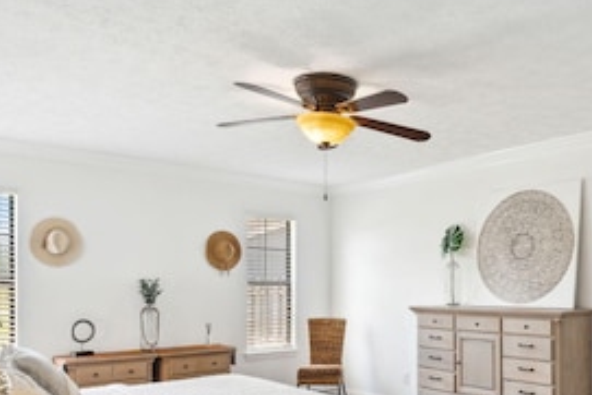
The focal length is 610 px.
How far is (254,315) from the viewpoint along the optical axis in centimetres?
671

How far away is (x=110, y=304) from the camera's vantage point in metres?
5.83

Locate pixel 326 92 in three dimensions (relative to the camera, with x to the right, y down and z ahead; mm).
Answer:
(196, -545, 3413)

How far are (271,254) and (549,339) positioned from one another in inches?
140

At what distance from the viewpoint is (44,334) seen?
552 centimetres

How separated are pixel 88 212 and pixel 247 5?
356cm

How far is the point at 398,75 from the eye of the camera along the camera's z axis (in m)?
3.48

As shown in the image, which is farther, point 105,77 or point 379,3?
point 105,77

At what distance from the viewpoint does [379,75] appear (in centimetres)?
348

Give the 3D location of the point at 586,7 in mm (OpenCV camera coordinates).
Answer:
(1246, -809, 2541)

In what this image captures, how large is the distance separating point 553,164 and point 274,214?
318cm

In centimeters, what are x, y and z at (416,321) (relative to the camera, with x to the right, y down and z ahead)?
(120, 123, 584)

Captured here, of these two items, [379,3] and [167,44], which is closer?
[379,3]

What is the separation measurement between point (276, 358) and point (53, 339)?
2.21m

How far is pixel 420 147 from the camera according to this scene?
16.9 ft

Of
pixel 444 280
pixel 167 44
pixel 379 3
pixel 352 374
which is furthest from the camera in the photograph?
pixel 352 374

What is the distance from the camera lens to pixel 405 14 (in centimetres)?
275

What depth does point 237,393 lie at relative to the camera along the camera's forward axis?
12.1ft

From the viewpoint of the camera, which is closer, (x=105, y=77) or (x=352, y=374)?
(x=105, y=77)

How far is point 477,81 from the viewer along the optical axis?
3.51 meters

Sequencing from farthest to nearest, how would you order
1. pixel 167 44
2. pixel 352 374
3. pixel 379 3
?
pixel 352 374 → pixel 167 44 → pixel 379 3

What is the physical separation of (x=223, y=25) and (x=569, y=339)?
124 inches

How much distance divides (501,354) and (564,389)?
576 mm
